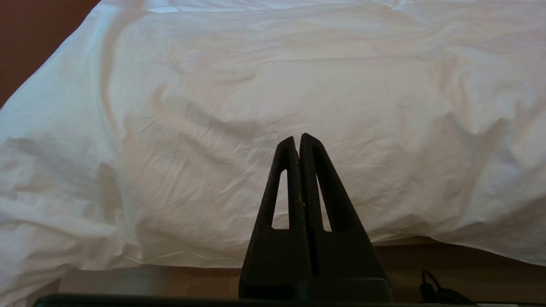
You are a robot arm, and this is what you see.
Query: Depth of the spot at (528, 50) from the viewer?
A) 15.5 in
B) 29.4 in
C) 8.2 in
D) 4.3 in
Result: A
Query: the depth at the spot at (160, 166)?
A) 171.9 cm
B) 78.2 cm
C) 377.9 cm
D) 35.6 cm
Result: D
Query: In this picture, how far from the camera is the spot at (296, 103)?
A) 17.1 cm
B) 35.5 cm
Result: B
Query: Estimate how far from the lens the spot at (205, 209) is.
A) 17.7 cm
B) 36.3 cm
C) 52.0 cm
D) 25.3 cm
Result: B
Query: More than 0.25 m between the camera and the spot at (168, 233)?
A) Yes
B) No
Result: A
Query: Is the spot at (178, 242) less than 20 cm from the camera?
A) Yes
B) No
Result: B
